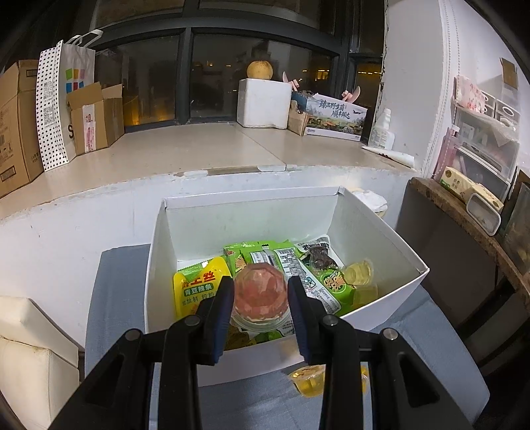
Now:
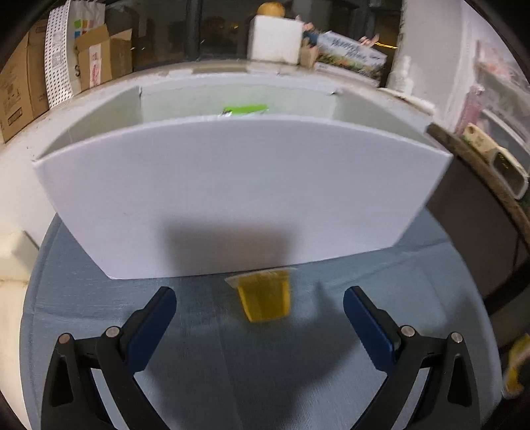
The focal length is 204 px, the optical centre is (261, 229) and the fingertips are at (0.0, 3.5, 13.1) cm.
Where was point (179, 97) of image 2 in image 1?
[204, 214]
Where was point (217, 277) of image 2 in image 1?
[274, 373]
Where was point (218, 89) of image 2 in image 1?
[239, 206]
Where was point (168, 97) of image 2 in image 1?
[193, 213]
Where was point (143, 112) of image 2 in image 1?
[169, 226]
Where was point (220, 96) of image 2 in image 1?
[242, 213]
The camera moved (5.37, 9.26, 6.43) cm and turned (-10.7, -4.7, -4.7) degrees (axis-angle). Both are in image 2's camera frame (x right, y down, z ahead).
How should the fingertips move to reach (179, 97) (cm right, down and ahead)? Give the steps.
In image 1: (204, 214)
Lens distortion: too large to triangulate
Depth: about 20.9 cm
Right of the camera: about -10.7 cm
Down from the camera: about -17.2 cm
From the fingertips = (right, down, depth) - fingertips = (-10.7, -17.2, 20.9) - (0.0, 3.5, 13.1) = (-10.7, -20.7, 7.8) cm
Between the fingers? no
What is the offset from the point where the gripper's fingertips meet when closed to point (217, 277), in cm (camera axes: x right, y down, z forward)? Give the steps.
In image 1: (274, 373)
Lens distortion: significant, but it mostly cancels in the depth
Corrected for the turn = (274, 373) rotated by (10.7, 4.7, 4.7) degrees = (279, 324)
Disparity in x = 279 - 217 = 62 px
Pixels from centre = 279 - 261 = 18 px
Depth = (focal length * move right - pixels from centre * move ahead) / disparity = (204 * 5.37 - 18 * 6.43) / 62 = (1095.48 - 115.74) / 62 = 979.74 / 62 = 15.8 cm
Right of the camera: about -3.6 cm
Down from the camera: about 3.9 cm
From the fingertips = (right, down, depth) - fingertips = (-3.6, 3.9, 15.8) - (0.0, 3.5, 13.1) = (-3.6, 0.4, 2.7) cm
Between the fingers? no
